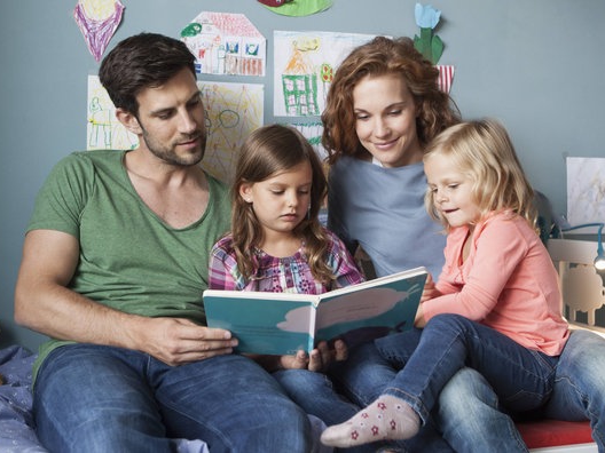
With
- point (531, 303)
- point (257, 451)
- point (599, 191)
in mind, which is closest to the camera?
point (257, 451)

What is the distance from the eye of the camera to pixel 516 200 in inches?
60.3

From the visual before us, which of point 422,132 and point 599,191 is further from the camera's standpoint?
point 599,191

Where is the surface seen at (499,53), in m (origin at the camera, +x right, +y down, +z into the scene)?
(0.60, -0.53, 2.17)

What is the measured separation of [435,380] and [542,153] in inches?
47.3

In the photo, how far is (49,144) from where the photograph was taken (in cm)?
179

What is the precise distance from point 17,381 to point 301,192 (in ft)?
2.52

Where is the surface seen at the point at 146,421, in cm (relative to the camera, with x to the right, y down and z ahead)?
(-27, 33, 121)

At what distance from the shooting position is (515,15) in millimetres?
2184

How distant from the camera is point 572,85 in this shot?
2.25 meters

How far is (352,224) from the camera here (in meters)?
1.83

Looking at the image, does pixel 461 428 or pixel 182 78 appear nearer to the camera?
pixel 461 428

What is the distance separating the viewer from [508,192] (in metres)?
1.53

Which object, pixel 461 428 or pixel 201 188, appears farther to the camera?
pixel 201 188

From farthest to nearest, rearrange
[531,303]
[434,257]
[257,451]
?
[434,257] > [531,303] > [257,451]

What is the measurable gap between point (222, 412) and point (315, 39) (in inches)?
44.6

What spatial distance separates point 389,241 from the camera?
5.81 feet

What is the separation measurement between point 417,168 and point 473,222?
0.27 metres

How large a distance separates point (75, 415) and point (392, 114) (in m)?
0.97

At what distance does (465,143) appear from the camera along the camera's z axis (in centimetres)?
153

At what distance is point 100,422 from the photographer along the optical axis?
1147mm

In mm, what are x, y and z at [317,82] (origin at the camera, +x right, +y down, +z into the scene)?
(43, -403, 1997)

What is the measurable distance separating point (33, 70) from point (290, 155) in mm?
708
